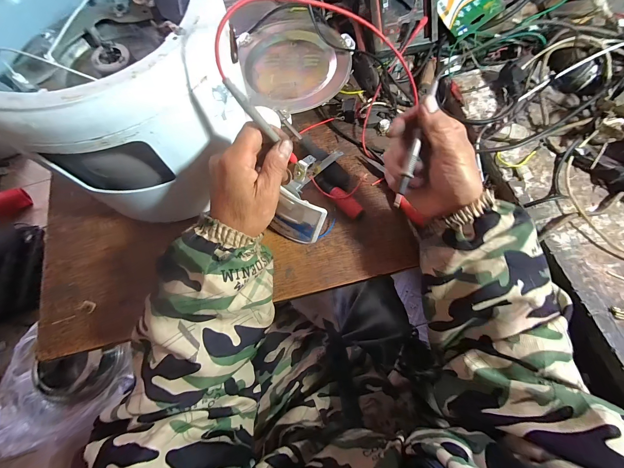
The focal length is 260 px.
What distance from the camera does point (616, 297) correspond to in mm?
324

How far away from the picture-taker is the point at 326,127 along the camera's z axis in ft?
1.45

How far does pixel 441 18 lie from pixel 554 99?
0.774 feet

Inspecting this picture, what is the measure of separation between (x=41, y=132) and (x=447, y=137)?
34.1 cm

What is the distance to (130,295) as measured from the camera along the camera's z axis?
1.205 ft

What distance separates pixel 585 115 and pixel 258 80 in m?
0.54

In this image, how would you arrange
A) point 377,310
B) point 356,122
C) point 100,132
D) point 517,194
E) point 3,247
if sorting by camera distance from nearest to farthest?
1. point 100,132
2. point 517,194
3. point 356,122
4. point 377,310
5. point 3,247

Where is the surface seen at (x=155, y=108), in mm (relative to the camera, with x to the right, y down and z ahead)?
(-134, -108, 227)

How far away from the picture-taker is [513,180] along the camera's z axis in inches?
14.98

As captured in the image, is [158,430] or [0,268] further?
[0,268]

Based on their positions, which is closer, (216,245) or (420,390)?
(216,245)

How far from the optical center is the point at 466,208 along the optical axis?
10.69 inches

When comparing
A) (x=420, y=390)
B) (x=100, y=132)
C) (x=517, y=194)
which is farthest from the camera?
(x=420, y=390)

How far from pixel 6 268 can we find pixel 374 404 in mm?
1515

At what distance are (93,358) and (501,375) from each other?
1.08 meters

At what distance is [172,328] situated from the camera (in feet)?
0.87

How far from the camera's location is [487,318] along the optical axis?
12.12 inches

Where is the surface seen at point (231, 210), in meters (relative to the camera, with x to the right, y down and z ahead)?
(-0.080, -0.023, 0.261)

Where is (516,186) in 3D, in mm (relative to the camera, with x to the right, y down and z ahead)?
(292, -67, 377)

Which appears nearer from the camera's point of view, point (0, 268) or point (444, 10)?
point (444, 10)

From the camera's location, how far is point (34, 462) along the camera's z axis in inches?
38.58

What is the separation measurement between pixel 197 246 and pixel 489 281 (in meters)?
0.30

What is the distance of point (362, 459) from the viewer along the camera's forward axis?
0.980 ft
